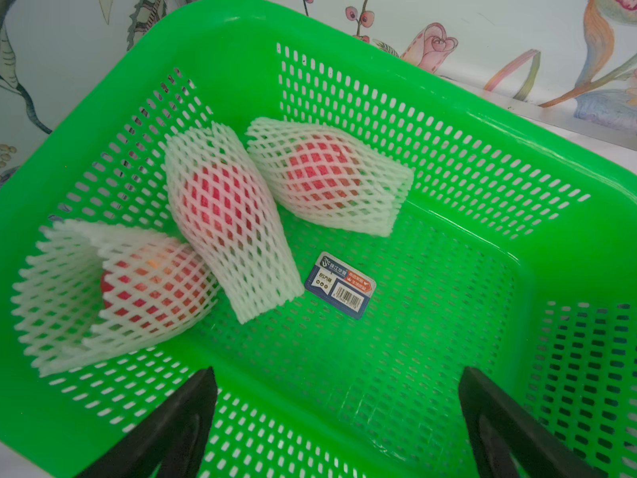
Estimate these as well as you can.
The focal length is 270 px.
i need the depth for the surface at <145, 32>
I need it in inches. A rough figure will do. 11 in
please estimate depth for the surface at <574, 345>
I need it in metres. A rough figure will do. 0.18 m
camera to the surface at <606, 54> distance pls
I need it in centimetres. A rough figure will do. 23 cm
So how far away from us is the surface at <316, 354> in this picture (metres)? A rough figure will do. 0.22 m
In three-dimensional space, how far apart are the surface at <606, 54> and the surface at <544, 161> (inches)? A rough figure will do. 8 in
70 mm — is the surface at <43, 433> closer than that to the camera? Nope
